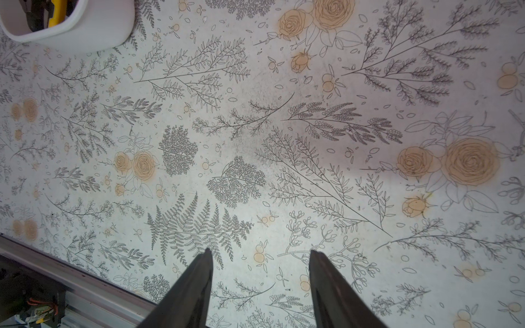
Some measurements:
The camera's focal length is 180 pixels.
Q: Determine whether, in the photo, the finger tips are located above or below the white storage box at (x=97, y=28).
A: below
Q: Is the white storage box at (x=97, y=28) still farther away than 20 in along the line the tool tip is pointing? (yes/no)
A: no
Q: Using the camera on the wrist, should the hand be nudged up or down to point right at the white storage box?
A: up
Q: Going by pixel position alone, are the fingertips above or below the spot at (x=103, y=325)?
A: above
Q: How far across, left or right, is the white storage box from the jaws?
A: 8 in to the left
